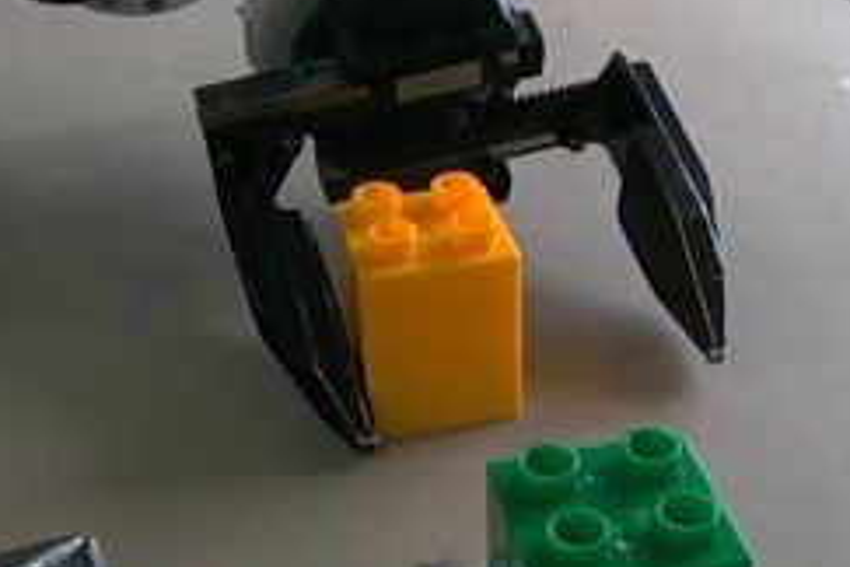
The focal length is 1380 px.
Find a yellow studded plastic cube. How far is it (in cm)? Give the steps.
Location: (435, 253)
Endpoints: (421, 192), (460, 423)
Span in pixels = √((460 − 421)² + (423 − 192)²) = 234 px
Real span ≈ 4.6 cm
Distance = focal length × real span / span in pixels = 1380 × 4.6 / 234 = 27.1 cm
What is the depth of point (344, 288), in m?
0.312
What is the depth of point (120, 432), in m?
0.277
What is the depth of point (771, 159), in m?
0.367
